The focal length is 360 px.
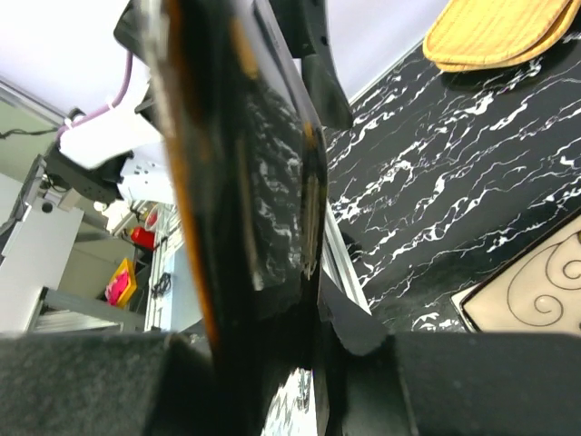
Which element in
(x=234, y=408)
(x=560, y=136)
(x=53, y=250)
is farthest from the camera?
(x=53, y=250)

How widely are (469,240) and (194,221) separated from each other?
18.30 inches

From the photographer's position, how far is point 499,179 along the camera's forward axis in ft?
1.515

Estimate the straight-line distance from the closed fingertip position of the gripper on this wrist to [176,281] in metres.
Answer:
0.859

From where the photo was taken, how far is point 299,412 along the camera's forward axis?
1.672 ft

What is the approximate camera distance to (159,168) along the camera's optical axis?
55.7 centimetres

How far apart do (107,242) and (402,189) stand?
2.935m

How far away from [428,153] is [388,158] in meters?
0.073

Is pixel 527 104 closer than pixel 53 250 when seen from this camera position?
Yes

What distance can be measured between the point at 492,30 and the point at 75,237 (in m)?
2.715

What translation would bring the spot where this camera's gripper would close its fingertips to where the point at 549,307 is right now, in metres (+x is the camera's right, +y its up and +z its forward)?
(0.244, -0.062, 0.183)

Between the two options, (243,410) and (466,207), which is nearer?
(243,410)

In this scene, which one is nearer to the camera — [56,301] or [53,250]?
[56,301]

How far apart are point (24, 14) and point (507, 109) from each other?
80.3 cm

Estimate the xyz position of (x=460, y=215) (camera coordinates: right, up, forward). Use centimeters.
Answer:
(22.5, 0.8, 47.7)

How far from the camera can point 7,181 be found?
2.315m

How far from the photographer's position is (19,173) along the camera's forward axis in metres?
2.335

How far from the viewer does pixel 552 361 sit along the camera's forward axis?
3.2cm

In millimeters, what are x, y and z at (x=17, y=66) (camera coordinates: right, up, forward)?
(-529, 297, 673)

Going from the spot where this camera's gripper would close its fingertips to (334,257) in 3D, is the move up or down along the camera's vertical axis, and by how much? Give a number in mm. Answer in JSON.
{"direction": "down", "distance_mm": 40}

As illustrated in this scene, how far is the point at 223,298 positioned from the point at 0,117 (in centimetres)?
97.2

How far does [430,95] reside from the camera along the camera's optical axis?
612 mm

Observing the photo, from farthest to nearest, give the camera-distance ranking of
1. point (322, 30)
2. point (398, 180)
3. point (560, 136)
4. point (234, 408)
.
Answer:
point (398, 180) > point (560, 136) > point (322, 30) > point (234, 408)

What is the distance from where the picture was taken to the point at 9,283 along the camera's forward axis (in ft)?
6.526

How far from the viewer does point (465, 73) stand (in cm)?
58.2

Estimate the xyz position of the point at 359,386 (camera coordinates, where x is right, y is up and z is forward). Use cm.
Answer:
(0.7, -1.8, 3.9)

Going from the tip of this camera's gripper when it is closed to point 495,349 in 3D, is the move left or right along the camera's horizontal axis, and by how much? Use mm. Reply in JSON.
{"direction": "right", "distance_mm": 21}
